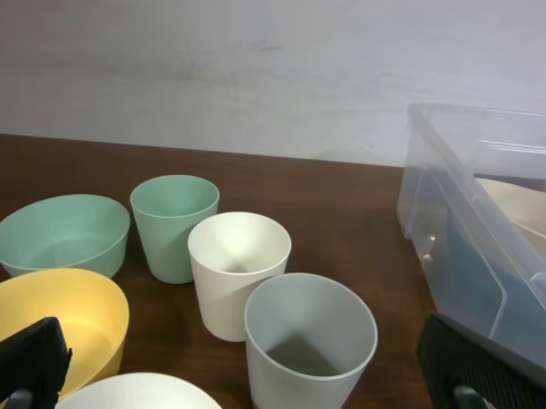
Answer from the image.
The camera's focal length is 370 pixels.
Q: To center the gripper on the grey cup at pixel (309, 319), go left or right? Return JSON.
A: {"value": "right"}
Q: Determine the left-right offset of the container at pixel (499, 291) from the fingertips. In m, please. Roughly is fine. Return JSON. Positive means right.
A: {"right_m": 0.15}
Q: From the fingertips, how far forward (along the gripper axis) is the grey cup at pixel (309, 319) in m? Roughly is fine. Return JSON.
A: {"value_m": 0.13}
